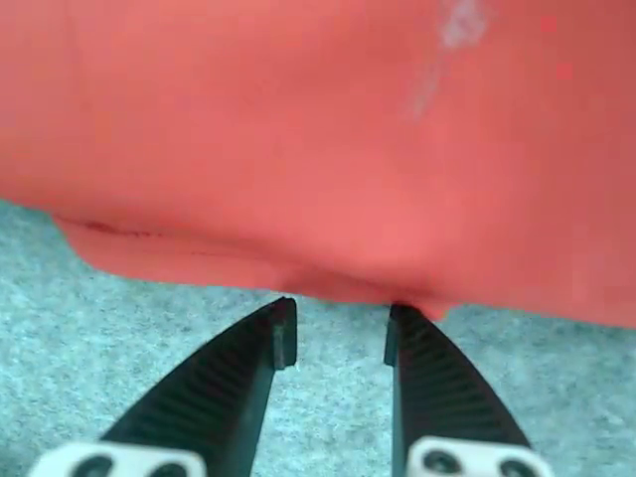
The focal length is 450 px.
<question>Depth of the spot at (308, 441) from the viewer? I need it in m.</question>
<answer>~0.170 meters</answer>
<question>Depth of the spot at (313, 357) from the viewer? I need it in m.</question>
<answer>~0.148 meters</answer>
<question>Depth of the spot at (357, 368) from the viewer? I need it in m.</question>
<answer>~0.150 meters</answer>
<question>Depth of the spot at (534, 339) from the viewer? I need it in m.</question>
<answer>~0.141 meters</answer>
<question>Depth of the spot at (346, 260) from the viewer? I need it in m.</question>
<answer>~0.118 meters</answer>
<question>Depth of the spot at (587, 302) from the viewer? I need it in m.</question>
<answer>~0.119 meters</answer>
